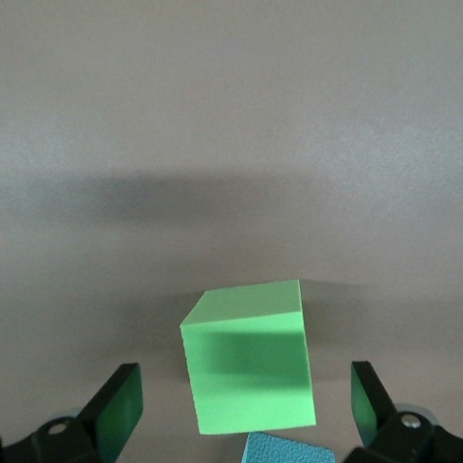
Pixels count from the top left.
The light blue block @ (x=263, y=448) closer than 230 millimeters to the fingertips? yes
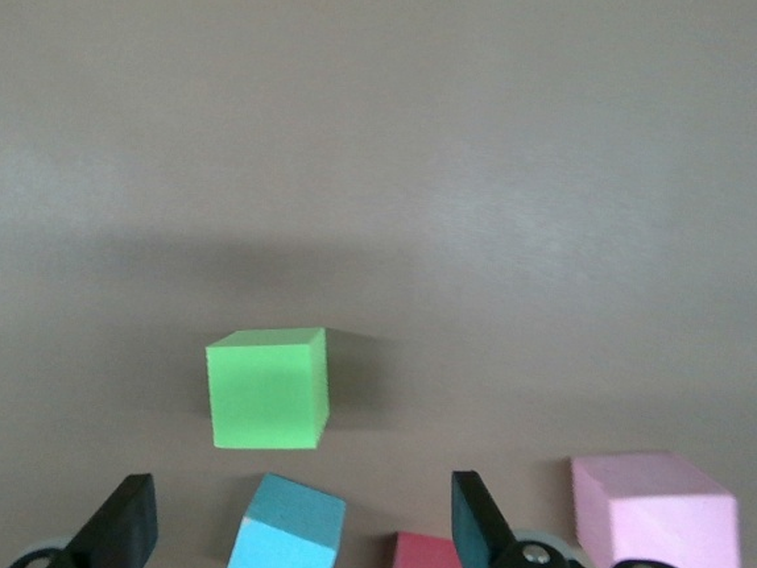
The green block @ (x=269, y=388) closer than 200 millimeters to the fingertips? yes
